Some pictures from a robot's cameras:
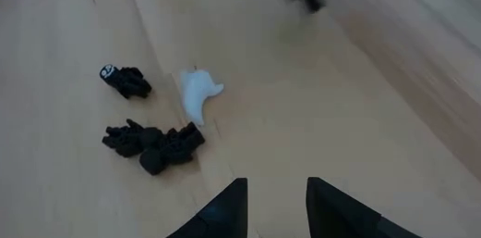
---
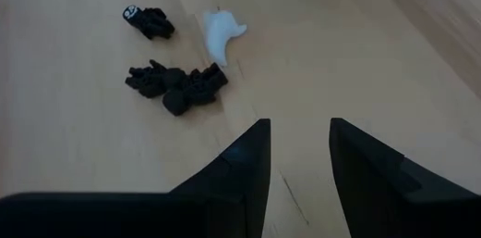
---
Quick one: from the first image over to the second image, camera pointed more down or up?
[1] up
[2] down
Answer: 2
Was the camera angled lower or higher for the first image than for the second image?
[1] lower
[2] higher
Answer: 2
